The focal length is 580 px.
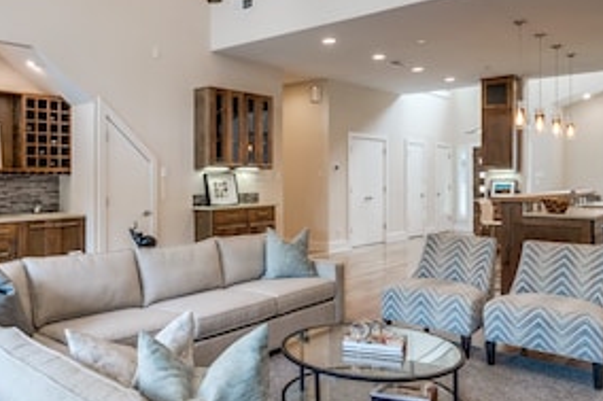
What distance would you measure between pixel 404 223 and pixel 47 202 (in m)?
7.29

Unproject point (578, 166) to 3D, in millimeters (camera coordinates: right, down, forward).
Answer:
(5833, -750, 12938)

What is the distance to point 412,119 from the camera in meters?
12.1

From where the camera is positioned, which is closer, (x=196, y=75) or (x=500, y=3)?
(x=500, y=3)

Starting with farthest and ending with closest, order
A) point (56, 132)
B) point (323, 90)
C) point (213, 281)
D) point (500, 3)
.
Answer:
point (323, 90) > point (56, 132) > point (500, 3) > point (213, 281)

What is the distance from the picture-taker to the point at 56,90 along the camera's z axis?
594 centimetres

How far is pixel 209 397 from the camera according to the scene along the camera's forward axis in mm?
1448

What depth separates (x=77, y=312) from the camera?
3394mm

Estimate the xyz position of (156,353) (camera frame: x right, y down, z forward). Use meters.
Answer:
(-0.40, 0.41, 1.53)

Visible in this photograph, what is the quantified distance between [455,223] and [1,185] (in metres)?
10.5

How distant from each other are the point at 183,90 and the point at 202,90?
0.25 metres

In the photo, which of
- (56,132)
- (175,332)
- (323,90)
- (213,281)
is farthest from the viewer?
(323,90)

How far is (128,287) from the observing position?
369 cm

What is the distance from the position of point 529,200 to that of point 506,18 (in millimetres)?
2165

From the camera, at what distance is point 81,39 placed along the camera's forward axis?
5661 mm

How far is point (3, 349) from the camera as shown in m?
1.57

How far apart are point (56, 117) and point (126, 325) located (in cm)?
396

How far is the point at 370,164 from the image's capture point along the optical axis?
35.0 ft

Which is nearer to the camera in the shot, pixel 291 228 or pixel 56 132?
pixel 56 132

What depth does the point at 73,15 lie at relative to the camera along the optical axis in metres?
5.57

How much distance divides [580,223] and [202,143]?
13.5ft

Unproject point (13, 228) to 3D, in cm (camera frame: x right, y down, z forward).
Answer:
(-280, 26, 535)

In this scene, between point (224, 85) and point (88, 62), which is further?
point (224, 85)
